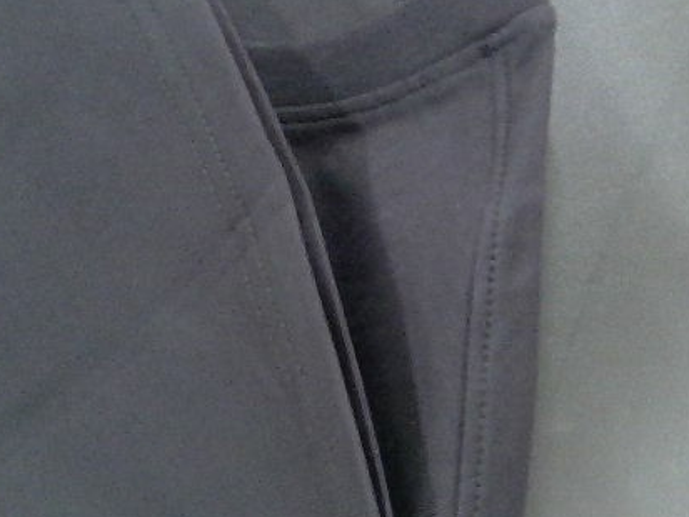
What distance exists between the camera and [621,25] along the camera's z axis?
184 mm

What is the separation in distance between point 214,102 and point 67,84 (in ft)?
0.137

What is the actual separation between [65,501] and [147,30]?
0.411 ft

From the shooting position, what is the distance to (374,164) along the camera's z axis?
0.194 metres

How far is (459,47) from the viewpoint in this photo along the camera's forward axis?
0.615 ft

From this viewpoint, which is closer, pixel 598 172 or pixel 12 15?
pixel 598 172

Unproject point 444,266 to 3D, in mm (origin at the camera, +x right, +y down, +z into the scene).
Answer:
(24, 2, 185)

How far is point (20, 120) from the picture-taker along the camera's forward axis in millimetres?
208

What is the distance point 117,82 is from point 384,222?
0.259 ft

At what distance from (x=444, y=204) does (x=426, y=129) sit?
2.0cm

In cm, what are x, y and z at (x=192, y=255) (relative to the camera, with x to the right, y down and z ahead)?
(-3.9, -0.1, 19.8)

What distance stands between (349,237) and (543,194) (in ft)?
0.158

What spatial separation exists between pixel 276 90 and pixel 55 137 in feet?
0.199

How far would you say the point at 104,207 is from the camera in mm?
204

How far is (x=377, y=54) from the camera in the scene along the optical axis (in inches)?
7.50

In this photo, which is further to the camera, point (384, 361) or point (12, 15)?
point (12, 15)

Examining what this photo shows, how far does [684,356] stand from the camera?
181mm

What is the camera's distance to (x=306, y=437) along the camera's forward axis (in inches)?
7.53

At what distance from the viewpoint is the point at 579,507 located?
0.602 feet

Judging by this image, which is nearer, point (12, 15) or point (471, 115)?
point (471, 115)

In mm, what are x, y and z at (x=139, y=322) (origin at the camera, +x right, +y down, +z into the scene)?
(-53, 17, 201)
